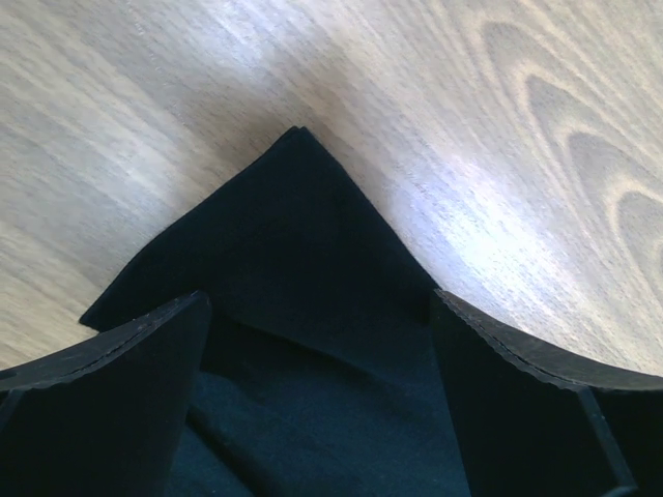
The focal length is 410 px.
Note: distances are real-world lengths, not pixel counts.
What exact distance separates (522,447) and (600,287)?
12.2cm

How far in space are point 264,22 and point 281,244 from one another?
7.1 cm

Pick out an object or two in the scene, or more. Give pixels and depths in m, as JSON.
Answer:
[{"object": "large black cloth t-shirt", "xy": [292, 233], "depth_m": 0.145}]

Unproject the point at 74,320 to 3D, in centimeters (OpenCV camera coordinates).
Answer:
(-9.9, 2.5, 15.2)

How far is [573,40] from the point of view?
13.5 centimetres

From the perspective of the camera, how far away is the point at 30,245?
0.460 ft

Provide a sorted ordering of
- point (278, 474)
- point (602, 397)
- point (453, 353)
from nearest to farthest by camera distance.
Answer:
point (602, 397)
point (453, 353)
point (278, 474)

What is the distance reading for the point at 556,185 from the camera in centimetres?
15.3

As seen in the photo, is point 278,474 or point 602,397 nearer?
point 602,397

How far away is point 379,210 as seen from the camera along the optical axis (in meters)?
0.15

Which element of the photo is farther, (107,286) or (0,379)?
(107,286)

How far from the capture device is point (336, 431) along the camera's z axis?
0.18 metres

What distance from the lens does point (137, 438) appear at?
97 millimetres

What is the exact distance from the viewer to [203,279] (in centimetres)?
14.8

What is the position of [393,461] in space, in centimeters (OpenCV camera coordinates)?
(2.8, 9.8, 19.0)

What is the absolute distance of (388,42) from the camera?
12.9 cm

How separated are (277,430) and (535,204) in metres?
0.14

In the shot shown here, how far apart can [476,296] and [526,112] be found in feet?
0.24
